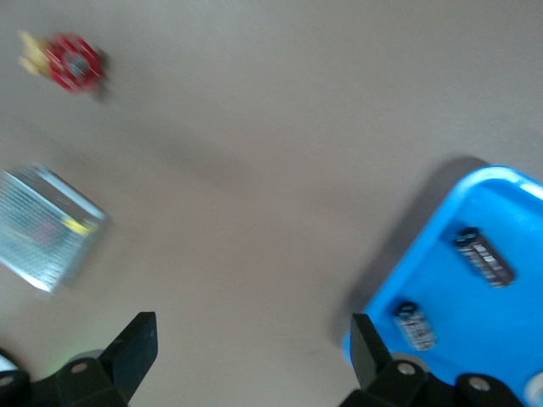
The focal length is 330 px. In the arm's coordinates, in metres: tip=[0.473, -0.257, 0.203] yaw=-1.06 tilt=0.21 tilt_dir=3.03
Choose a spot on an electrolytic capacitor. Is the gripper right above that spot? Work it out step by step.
Electrolytic capacitor: at (470, 242)
Spot straight below the gripper: (287, 215)
Offset right in the image ≈ 0.182 m
Offset up in the image ≈ -0.017 m
Image right, in the arm's axes = (cos(yaw), sin(yaw)) = (cos(-1.06), sin(-1.06)) = (0.489, -0.872)
Image up, in the arm's axes = (-sin(yaw), cos(yaw)) = (0.872, 0.489)
Move = offset right · image right + offset up · image up = 0.182 · (0.489, -0.872) + (-0.017) · (0.872, 0.489) = (0.074, -0.167) m
Goal = tip + move = (0.473, -0.257) + (0.074, -0.167) = (0.547, -0.424) m
Distance to move = √(0.074² + (-0.167)²) = 0.183 m
Lined up (within 0.02 m)? 0.183 ≥ 0.02, so no
